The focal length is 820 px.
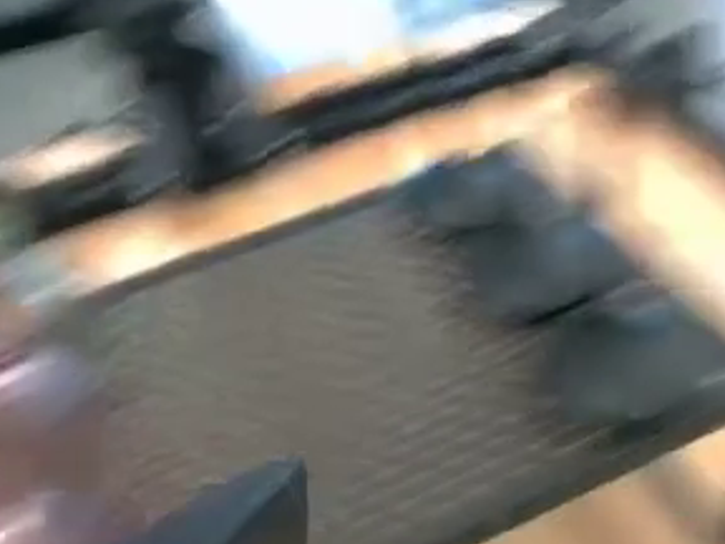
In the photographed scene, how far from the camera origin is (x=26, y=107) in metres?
1.110

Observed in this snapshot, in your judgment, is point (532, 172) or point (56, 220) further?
point (56, 220)

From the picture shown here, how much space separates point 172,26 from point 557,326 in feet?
1.577

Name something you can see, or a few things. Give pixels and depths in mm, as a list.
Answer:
- tray (416,366): 333 mm

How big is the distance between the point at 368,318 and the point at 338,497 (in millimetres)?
96

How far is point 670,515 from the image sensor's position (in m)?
0.398

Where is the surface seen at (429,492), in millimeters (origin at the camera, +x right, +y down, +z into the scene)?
(24, 78, 282)

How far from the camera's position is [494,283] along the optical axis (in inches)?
13.93

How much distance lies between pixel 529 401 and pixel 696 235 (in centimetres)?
32.8

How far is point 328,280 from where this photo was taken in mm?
387

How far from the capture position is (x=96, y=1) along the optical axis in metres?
0.691

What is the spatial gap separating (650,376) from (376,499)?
0.108 meters

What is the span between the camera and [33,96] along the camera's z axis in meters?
1.110

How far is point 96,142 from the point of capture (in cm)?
86.7

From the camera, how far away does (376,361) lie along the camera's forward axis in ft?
1.117

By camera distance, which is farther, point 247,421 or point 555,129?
point 555,129

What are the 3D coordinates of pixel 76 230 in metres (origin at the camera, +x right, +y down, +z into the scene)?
(-0.242, -0.034, 0.743)

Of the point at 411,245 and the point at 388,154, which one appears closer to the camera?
the point at 411,245
